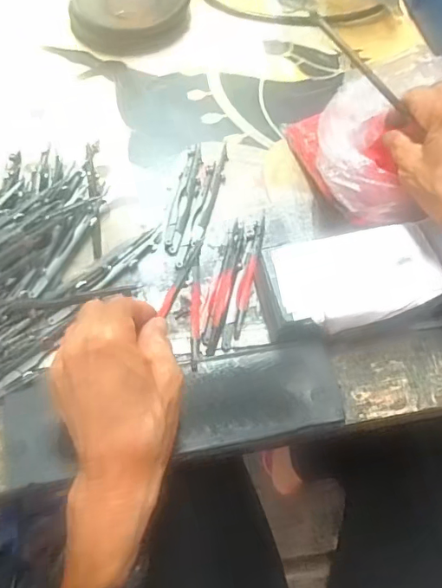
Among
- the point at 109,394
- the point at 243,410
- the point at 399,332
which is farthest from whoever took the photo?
the point at 399,332

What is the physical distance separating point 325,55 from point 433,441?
0.383 metres

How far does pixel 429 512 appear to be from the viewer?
1.463 ft

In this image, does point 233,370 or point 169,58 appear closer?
point 233,370

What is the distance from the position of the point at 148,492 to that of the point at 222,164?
0.279m

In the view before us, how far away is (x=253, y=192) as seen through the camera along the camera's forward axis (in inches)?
16.38

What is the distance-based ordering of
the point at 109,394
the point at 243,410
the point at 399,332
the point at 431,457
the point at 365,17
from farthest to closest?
1. the point at 365,17
2. the point at 431,457
3. the point at 399,332
4. the point at 243,410
5. the point at 109,394

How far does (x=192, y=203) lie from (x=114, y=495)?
0.240 metres

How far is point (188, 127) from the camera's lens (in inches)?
17.44

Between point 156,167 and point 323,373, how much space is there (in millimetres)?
223

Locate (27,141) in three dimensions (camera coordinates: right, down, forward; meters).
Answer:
(-0.168, -0.132, 0.422)

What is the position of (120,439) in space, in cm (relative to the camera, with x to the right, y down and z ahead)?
(-4.9, 7.1, 24.1)

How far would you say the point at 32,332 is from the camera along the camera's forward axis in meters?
0.343

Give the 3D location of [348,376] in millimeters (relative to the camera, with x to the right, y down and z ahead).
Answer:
(89, 57, 348)

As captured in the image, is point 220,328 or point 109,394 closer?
point 109,394

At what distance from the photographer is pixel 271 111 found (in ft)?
1.498

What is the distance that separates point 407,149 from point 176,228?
0.177 m

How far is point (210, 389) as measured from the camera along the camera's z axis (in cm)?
32.6

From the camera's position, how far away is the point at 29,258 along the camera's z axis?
35.0 centimetres

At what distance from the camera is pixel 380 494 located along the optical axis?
0.469m

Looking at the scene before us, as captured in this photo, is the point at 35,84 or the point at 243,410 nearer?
the point at 243,410

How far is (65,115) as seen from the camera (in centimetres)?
44.2

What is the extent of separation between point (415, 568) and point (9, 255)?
1.392 feet
